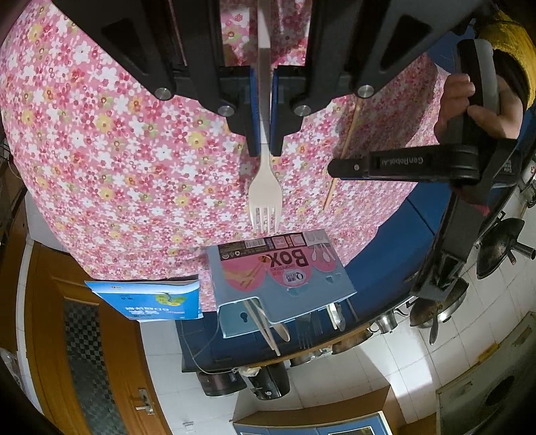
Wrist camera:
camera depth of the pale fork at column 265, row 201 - 14.5 centimeters.
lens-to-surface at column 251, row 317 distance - 24.7 centimeters.
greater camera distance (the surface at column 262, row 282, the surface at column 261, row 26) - The surface at column 262, row 282.
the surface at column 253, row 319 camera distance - 24.6 centimeters.
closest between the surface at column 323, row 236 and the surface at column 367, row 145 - The surface at column 367, row 145.
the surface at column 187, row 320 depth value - 113.8 centimeters.
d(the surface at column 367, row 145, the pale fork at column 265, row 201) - 13.5 centimeters.
